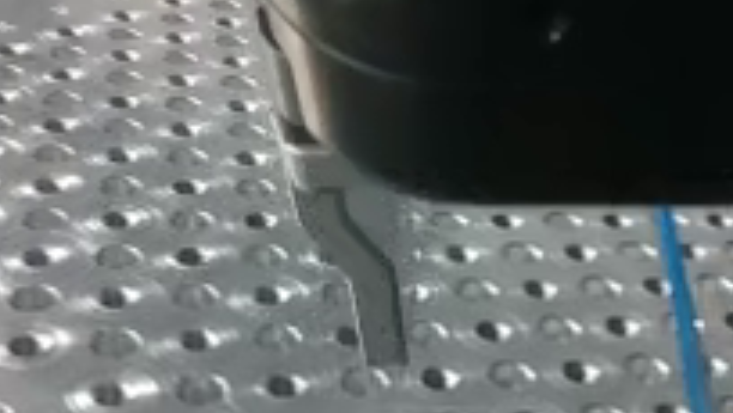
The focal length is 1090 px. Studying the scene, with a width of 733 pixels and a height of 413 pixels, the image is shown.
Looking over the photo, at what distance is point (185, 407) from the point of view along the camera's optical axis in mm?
191

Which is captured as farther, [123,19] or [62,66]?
[123,19]

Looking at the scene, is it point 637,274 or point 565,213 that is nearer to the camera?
point 637,274

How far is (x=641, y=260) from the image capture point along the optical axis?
246 mm

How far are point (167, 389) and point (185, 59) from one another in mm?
144

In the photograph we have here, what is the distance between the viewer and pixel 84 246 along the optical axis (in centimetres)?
23.0

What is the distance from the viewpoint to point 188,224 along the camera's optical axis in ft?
0.80

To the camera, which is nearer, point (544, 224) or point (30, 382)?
point (30, 382)

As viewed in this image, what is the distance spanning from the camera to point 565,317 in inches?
8.78

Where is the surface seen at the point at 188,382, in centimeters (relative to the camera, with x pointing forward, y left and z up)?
(19.7, 3.1, -3.1)

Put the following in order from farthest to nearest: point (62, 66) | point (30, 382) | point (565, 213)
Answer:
point (62, 66) > point (565, 213) > point (30, 382)

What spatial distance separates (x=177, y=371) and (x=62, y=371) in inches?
0.74

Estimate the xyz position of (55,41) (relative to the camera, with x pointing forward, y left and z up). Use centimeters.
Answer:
(31.5, 8.3, 4.4)

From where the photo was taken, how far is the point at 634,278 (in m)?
0.24

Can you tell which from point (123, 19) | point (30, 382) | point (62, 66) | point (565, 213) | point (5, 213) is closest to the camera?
point (30, 382)

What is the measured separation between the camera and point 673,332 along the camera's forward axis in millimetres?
221

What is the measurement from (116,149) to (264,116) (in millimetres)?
40

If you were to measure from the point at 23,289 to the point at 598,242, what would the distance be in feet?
0.40

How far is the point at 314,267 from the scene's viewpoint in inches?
9.10

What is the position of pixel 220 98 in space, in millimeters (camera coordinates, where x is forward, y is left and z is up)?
(296, 37, 28)

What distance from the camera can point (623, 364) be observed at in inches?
8.29

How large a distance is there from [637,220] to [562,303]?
0.04 meters

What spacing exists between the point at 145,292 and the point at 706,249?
0.13m
